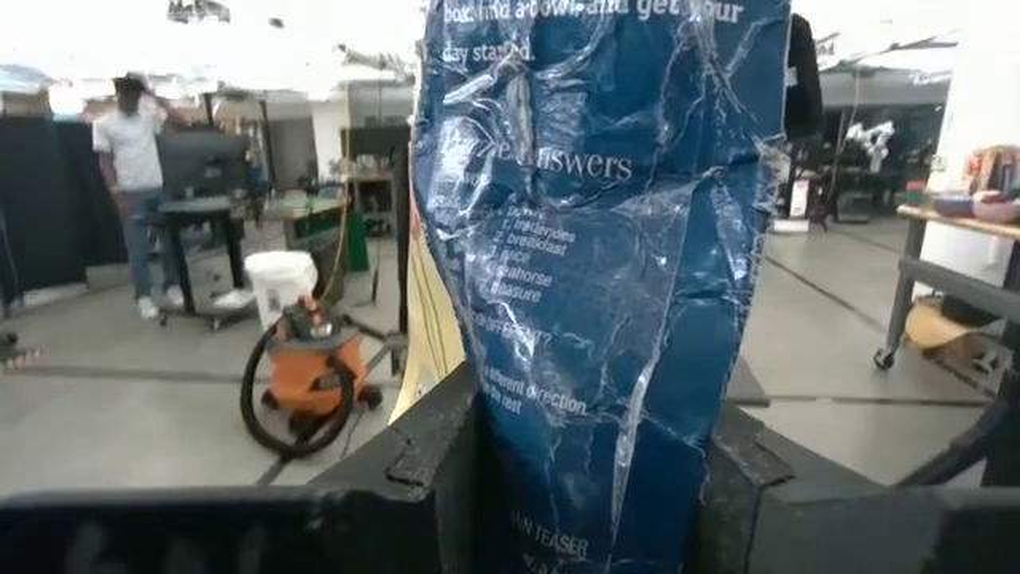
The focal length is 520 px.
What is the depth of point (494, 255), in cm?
7.4
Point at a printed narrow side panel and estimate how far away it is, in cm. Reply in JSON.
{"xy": [598, 383], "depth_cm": 7.0}
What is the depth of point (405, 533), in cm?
5.0
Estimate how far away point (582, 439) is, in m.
0.071
